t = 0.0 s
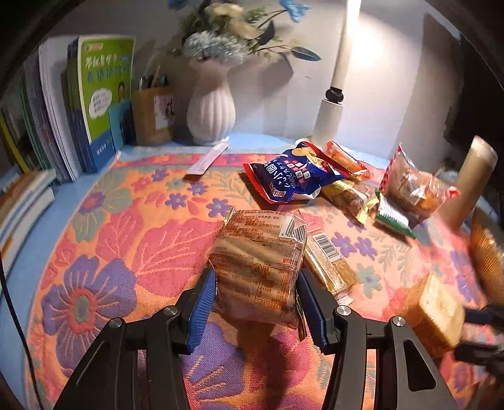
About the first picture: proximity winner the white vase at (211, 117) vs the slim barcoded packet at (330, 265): the slim barcoded packet
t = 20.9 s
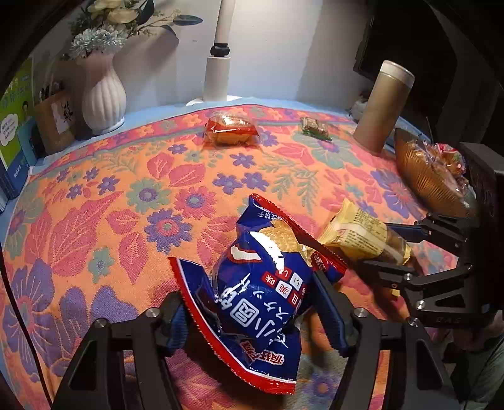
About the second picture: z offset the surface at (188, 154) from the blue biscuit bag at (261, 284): 13cm
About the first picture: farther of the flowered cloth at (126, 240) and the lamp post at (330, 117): the lamp post
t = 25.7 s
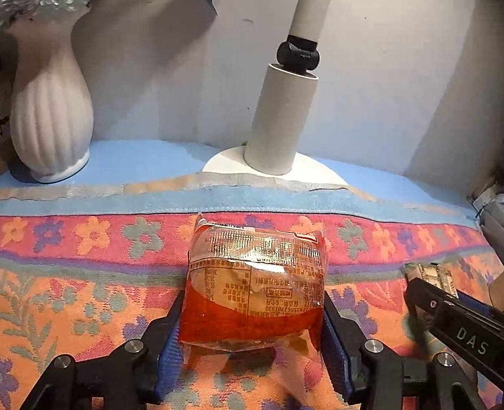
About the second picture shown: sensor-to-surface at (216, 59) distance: 26cm
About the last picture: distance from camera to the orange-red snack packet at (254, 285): 9cm
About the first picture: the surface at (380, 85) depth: 30cm
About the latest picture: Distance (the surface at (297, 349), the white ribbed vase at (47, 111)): 26cm
